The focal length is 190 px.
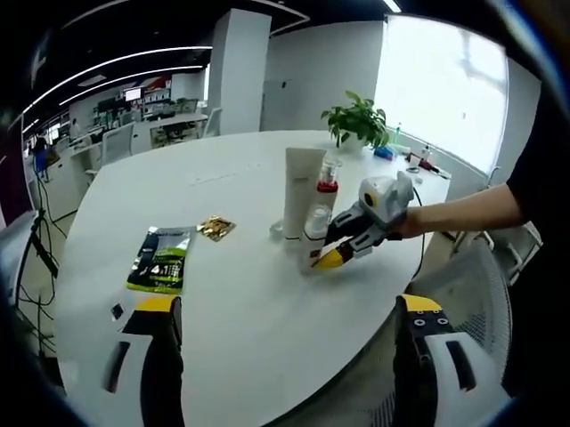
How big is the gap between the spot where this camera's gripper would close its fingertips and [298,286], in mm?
175

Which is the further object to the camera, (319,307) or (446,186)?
(446,186)

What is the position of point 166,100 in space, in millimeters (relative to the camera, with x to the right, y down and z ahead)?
(-3623, -3362, 4004)

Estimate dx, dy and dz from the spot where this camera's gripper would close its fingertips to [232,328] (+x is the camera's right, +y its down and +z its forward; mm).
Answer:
(-74, 106, 89)

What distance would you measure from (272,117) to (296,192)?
3766 mm

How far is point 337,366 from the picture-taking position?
178mm

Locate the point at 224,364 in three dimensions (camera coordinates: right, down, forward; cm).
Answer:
(-7.9, 18.8, 16.9)

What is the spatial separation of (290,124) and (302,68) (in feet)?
3.620

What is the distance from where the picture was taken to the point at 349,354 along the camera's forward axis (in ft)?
0.633

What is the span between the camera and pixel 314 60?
2.367 m

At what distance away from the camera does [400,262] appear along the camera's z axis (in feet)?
1.124

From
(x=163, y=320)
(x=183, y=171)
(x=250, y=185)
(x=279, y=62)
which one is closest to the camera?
(x=163, y=320)

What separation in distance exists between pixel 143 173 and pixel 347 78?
2795 mm

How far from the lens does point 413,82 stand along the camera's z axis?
1518 millimetres

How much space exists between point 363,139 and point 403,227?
2.604ft

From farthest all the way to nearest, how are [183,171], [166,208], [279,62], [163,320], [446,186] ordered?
[279,62], [446,186], [183,171], [166,208], [163,320]

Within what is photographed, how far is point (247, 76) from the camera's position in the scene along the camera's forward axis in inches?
91.47

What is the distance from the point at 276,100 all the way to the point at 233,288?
3.813 metres

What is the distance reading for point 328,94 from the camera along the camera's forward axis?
8.139 ft

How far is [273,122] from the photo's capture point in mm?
3513

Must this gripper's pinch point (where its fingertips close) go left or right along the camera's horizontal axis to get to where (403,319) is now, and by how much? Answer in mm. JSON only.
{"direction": "right", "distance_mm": 63}

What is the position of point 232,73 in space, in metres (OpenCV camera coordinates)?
(-0.835, -2.109, 2.169)

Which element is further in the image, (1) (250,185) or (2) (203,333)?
(1) (250,185)

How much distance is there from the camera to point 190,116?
7.643ft

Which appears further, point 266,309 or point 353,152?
point 353,152

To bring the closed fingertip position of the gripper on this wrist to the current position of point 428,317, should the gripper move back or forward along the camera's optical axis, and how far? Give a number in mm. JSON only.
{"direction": "back", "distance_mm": 58}

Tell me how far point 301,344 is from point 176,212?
0.393 m
